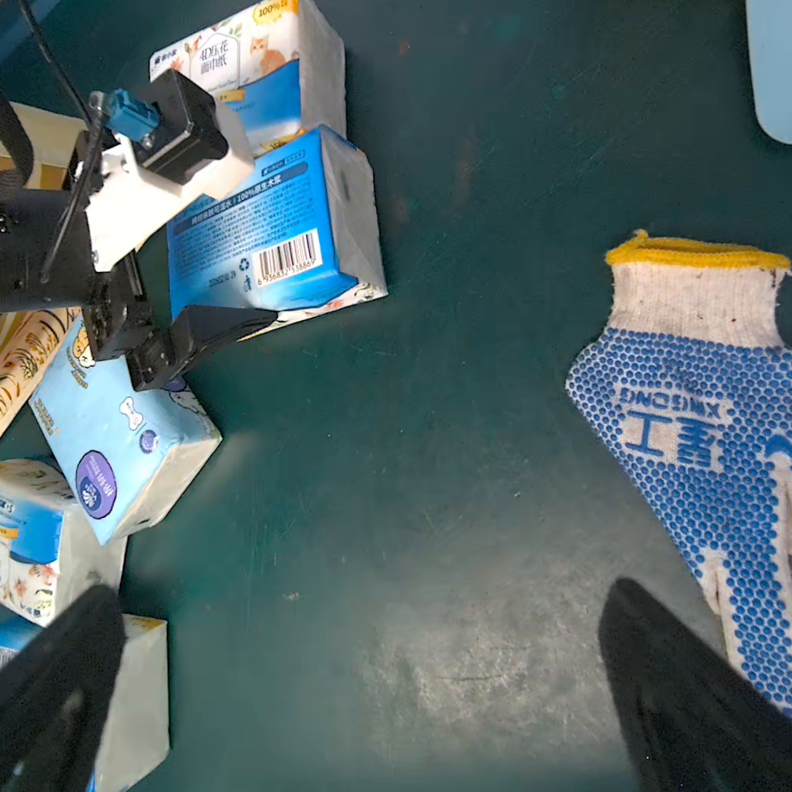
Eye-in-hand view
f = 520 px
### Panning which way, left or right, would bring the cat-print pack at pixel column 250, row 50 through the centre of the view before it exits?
Left

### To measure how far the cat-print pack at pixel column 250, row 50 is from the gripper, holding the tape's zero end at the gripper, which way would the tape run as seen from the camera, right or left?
Left

